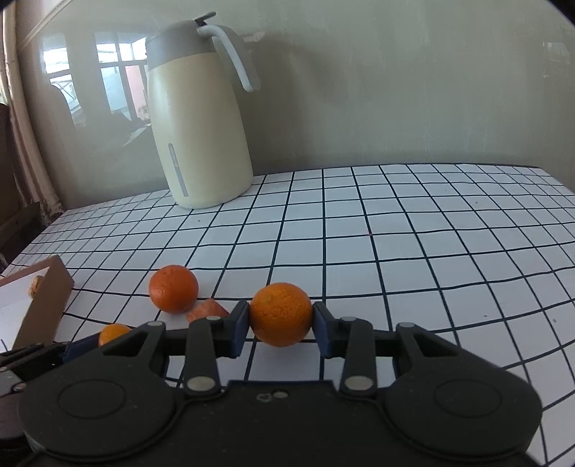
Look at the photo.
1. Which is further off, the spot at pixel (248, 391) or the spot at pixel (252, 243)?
The spot at pixel (252, 243).
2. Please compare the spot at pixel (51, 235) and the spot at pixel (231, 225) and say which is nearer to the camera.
The spot at pixel (231, 225).
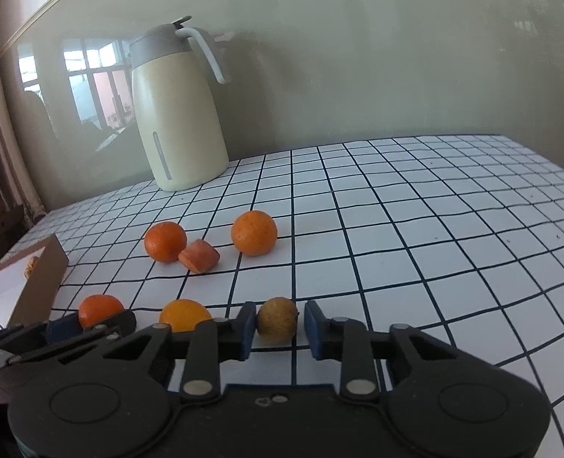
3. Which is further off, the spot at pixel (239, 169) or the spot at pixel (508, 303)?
The spot at pixel (239, 169).
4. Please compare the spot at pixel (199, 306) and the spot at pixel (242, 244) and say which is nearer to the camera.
The spot at pixel (199, 306).
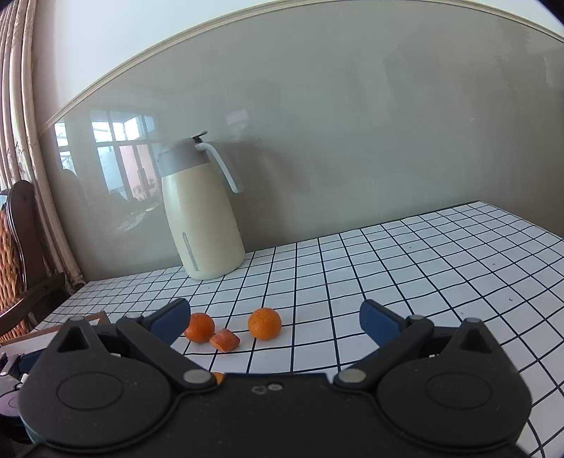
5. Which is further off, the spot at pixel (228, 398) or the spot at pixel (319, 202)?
The spot at pixel (319, 202).
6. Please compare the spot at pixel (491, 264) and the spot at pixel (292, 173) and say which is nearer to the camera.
The spot at pixel (491, 264).
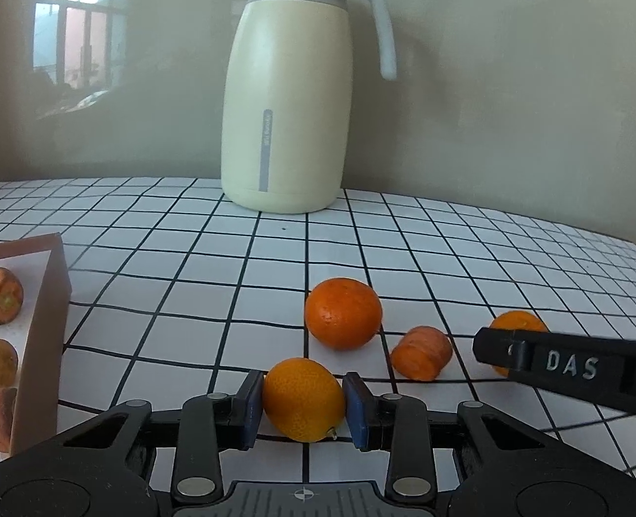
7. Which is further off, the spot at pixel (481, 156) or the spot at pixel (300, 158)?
The spot at pixel (481, 156).
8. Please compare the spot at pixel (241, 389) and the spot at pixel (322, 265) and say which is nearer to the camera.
The spot at pixel (241, 389).
